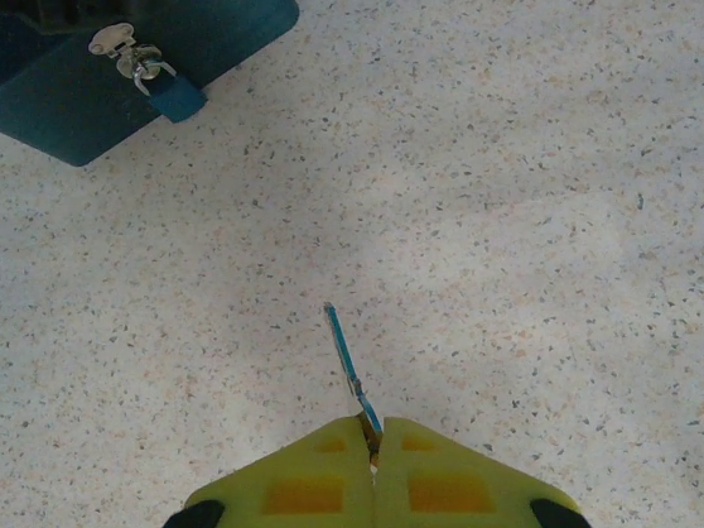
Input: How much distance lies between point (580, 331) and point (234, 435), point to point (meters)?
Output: 0.176
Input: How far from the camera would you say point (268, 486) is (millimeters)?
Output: 69
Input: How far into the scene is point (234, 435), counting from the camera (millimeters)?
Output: 252
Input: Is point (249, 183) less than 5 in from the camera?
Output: No.
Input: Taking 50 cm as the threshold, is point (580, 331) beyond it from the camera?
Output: No.
